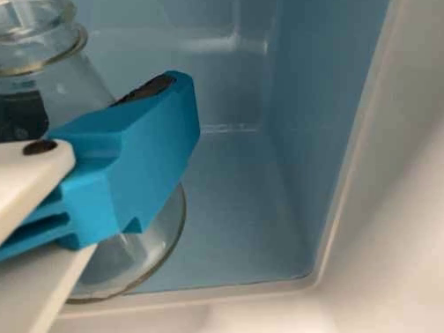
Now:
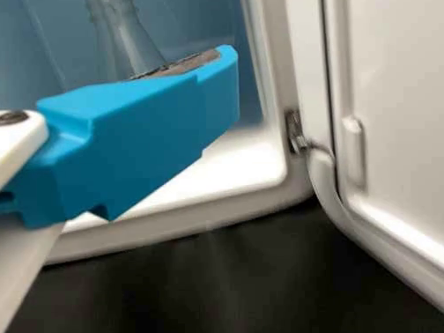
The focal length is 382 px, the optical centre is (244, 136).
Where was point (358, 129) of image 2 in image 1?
out of view
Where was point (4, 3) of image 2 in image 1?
out of view
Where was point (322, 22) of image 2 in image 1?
out of view
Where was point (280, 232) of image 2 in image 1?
out of view
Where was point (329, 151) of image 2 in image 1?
out of view
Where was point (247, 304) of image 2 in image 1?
out of view
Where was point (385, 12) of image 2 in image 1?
out of view
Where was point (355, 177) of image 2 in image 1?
out of view
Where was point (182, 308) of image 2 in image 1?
out of view
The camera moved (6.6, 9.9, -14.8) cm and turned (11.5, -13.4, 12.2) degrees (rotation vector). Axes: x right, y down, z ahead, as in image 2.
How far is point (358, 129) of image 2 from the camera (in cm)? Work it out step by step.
In image 1: out of view, so can't triangulate
Depth by eye ≈ 19.3 cm
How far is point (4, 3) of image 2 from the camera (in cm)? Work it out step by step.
In image 1: out of view, so can't triangulate
Depth by eye ≈ 36.4 cm
